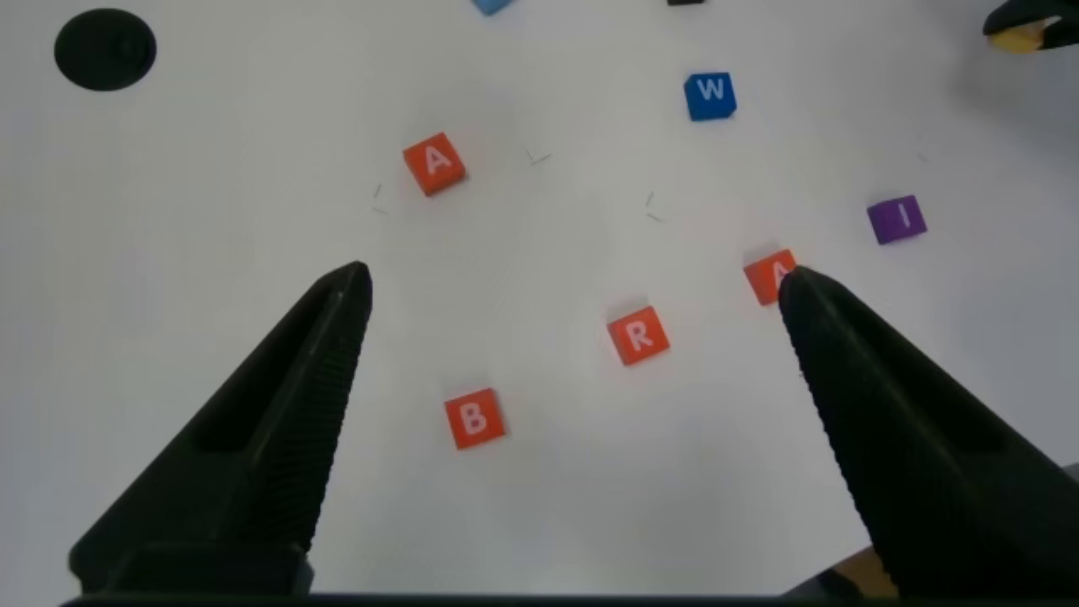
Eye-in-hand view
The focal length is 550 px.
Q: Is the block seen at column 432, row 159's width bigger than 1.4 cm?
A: yes
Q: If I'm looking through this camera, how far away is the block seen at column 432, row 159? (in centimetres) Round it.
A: ~35 cm
